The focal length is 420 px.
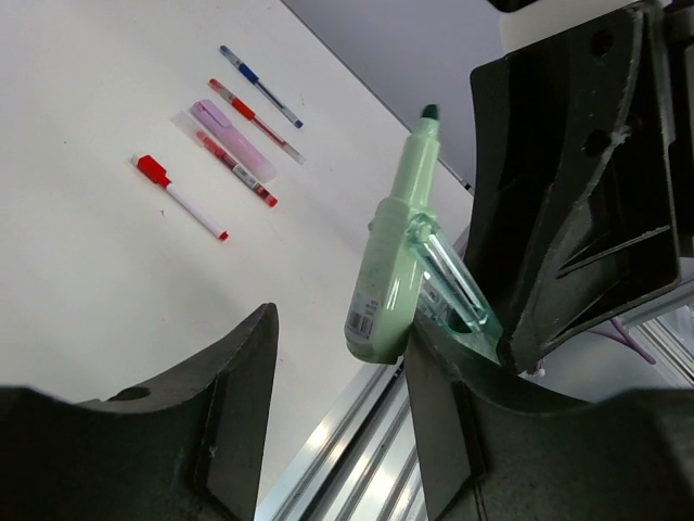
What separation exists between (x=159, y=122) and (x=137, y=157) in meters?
0.061

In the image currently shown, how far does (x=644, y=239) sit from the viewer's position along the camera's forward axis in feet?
0.494

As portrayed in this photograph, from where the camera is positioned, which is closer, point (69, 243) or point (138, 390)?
point (138, 390)

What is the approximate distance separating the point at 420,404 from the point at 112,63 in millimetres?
491

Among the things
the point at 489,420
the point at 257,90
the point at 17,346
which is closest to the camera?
the point at 489,420

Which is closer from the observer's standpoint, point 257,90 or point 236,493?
point 236,493

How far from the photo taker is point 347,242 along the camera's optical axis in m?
0.492

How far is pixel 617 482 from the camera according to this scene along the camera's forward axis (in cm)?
4.0

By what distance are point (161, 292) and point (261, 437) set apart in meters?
0.258

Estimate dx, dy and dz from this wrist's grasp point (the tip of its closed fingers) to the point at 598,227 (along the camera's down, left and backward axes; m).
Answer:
(-0.033, -0.094, -0.006)

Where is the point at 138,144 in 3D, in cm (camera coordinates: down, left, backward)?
(-11.5, 20.3, -40.5)

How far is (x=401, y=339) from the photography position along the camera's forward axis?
5.00 inches

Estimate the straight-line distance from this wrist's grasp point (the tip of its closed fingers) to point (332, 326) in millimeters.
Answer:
271

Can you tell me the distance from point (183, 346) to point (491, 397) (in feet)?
0.983

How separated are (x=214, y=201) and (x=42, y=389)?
217mm

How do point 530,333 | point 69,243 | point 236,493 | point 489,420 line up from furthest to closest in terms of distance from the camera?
point 69,243 > point 530,333 > point 236,493 > point 489,420

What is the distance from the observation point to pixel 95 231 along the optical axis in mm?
338

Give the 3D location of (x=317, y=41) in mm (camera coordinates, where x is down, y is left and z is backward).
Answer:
(-381, 54, -719)

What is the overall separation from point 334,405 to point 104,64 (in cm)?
41.6

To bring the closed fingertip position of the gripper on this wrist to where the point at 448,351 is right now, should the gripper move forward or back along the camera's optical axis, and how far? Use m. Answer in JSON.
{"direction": "back", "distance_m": 0.046}

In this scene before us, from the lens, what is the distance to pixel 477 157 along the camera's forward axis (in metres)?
0.184

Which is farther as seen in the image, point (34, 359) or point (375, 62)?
point (375, 62)

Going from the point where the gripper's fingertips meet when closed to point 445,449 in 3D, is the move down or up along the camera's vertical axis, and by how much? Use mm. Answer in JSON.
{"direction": "down", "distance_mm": 20}

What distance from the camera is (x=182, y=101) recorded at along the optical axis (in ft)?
1.539

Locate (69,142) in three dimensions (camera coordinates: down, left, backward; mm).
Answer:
(-107, 245, -367)

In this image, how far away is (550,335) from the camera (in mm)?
146

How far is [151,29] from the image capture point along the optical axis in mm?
504
